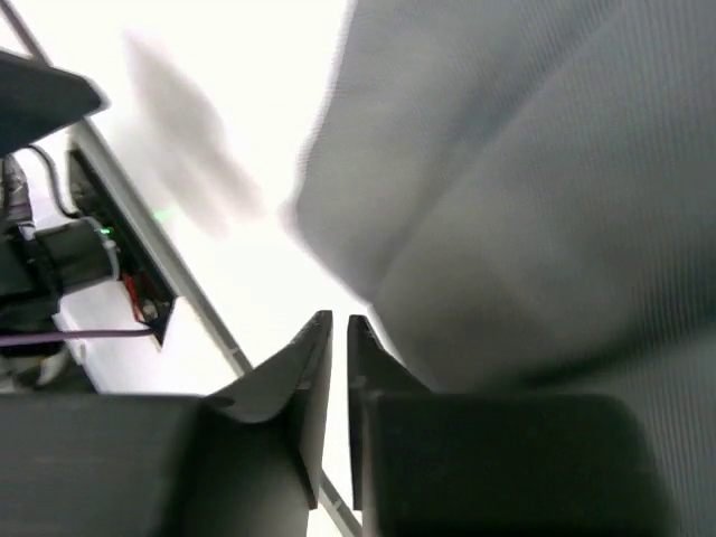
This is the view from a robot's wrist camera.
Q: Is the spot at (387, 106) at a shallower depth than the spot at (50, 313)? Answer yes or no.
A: Yes
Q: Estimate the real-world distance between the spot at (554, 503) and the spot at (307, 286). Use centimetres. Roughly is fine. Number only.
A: 24
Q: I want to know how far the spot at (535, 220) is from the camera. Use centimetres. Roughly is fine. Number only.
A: 15
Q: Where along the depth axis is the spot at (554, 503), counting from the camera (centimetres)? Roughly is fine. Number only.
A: 3
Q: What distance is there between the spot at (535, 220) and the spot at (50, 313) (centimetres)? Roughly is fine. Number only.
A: 40
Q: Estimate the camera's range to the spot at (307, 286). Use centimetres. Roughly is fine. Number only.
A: 26
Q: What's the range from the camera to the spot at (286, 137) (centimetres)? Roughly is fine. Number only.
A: 23
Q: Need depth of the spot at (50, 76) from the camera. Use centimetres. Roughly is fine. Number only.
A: 20
